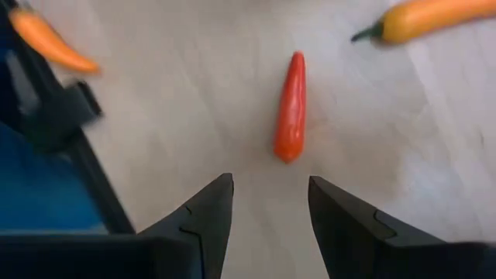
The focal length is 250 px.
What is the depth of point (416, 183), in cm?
12.8
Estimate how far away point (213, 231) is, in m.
0.07
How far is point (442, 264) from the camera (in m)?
0.04
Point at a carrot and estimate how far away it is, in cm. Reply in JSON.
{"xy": [290, 132], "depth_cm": 12.4}
